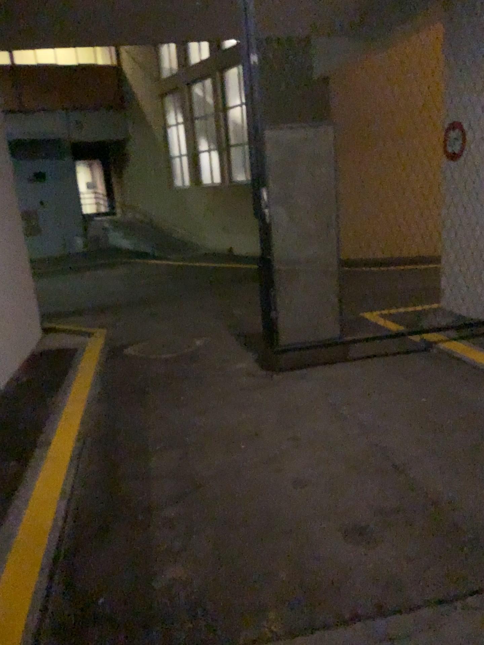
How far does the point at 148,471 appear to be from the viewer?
3.11m

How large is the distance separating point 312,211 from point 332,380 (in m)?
1.39

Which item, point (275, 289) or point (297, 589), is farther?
point (275, 289)

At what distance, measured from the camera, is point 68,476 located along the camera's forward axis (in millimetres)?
3051

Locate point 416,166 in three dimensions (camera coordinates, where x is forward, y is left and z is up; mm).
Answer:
(4480, -1459, 1243)

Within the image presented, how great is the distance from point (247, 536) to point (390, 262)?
298 centimetres

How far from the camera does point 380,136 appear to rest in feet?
14.6

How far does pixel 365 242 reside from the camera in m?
4.68

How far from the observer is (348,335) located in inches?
188

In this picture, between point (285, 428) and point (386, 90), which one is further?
point (386, 90)

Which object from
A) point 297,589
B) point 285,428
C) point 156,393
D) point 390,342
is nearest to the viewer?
point 297,589

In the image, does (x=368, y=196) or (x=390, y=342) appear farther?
(x=390, y=342)

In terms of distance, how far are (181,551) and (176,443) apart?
1.10 m

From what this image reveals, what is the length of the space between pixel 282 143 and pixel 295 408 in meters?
2.07

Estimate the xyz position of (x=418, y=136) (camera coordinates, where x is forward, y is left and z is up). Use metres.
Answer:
(4.43, -1.46, 1.48)

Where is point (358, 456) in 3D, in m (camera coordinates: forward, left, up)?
(3.08, -0.67, -0.81)

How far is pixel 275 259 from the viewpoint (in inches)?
176

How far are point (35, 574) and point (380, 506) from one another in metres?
1.56

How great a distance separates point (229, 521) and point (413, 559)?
85 centimetres

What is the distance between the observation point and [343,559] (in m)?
2.22

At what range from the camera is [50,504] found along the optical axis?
2729 millimetres

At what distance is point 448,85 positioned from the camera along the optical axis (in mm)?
4426

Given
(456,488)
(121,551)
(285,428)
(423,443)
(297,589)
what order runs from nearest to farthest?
(297,589), (121,551), (456,488), (423,443), (285,428)
